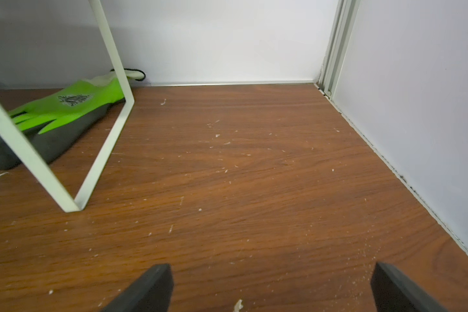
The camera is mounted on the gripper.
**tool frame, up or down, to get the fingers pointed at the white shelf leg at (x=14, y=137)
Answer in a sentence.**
Shift up.

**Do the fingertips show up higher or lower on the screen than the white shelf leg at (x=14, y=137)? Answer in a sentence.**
The fingertips are lower in the image.

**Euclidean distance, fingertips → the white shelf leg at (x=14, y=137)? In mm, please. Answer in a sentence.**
It's 203 mm.

